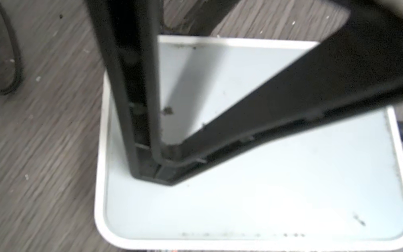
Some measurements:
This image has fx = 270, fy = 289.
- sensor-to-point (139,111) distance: 6.2 cm
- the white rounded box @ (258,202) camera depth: 9.3 cm
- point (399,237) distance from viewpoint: 9.9 cm
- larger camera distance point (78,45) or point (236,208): Point (78,45)
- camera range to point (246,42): 10.9 cm
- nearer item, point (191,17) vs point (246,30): Point (191,17)
